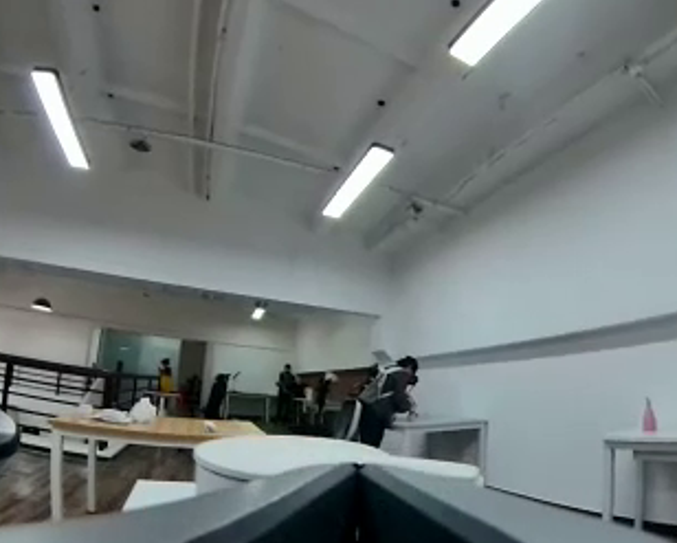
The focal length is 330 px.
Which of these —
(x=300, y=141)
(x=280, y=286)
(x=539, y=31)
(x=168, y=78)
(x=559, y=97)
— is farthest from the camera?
(x=280, y=286)

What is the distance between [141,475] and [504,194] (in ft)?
13.997

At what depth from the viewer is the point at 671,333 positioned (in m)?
1.362

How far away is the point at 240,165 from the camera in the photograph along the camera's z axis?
11.490 ft

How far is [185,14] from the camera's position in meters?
1.957

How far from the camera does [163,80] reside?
2.516 metres

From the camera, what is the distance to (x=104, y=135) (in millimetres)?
3042

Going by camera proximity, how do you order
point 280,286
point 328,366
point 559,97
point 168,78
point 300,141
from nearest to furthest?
point 559,97 < point 168,78 < point 300,141 < point 280,286 < point 328,366

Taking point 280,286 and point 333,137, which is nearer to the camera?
point 333,137

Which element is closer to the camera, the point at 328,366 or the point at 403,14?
the point at 403,14

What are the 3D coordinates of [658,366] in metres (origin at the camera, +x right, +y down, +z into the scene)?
(1.867, 0.520, 1.397)

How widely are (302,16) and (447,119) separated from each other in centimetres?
134.4

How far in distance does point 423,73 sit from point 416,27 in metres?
0.332

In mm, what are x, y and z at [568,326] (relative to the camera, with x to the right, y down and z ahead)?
(1635, 371, 2030)

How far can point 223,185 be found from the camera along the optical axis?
3.740 metres

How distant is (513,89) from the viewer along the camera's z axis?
2.101 metres

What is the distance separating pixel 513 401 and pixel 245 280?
3.104 m

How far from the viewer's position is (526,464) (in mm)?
2106

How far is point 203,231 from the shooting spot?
3.858 meters

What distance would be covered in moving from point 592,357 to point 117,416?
2908 mm

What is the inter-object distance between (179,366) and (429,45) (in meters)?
5.582

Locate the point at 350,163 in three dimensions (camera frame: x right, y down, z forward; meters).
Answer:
(0.111, -1.053, 3.182)

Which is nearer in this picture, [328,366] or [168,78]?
[168,78]
